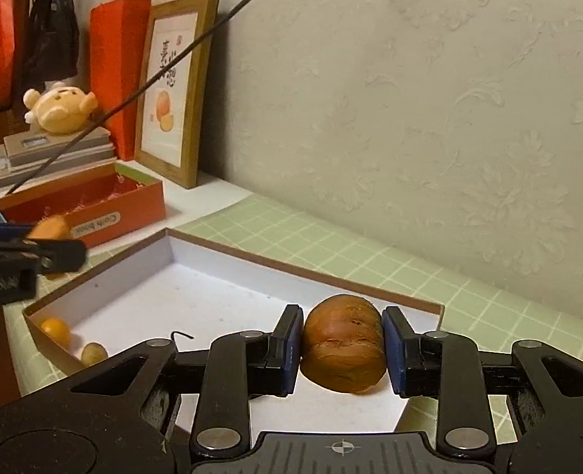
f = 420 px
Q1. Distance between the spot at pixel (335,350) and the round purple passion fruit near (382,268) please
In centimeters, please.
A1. not in the image

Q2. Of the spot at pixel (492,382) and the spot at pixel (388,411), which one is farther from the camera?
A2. spot at pixel (388,411)

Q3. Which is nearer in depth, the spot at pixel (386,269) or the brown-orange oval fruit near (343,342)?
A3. brown-orange oval fruit near (343,342)

